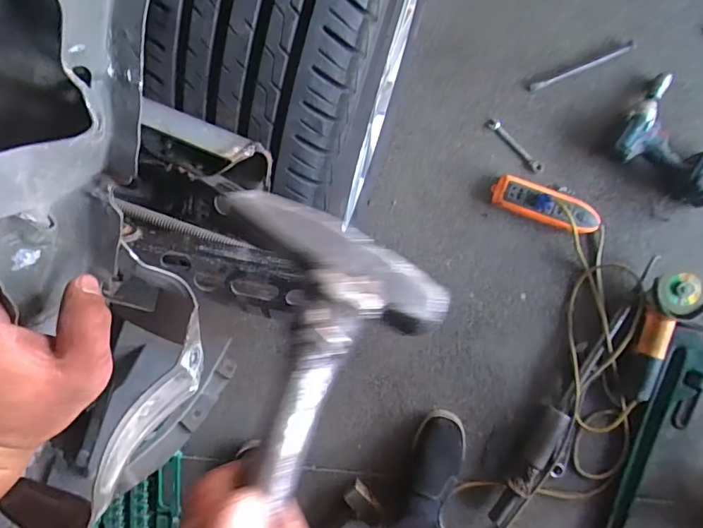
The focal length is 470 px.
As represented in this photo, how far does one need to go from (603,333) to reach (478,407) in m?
0.307

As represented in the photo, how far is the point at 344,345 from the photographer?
21.3 cm

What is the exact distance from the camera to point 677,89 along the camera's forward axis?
110.0cm

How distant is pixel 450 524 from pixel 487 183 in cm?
77.1

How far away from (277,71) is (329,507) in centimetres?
93.1

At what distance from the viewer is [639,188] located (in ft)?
3.459

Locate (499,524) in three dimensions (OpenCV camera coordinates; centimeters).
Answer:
(31.4, 55.5, 99.6)

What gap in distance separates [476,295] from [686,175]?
526 millimetres

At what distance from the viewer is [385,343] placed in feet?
3.394

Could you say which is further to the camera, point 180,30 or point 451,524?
point 451,524

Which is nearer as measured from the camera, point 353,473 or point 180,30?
point 180,30

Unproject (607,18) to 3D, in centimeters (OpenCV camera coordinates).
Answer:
(58.4, -56.0, 106.9)

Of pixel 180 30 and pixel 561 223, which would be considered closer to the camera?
pixel 180 30

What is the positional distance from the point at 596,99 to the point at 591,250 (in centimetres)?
33.9

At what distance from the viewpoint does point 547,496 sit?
39.53 inches

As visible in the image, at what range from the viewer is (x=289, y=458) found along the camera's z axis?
197mm

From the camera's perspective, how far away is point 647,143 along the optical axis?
3.345 feet

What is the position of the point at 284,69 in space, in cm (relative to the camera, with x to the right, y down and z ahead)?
(-5.5, -16.0, 38.5)

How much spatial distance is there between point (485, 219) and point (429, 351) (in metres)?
0.318

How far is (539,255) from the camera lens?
1.033 meters

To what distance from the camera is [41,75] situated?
0.771 feet
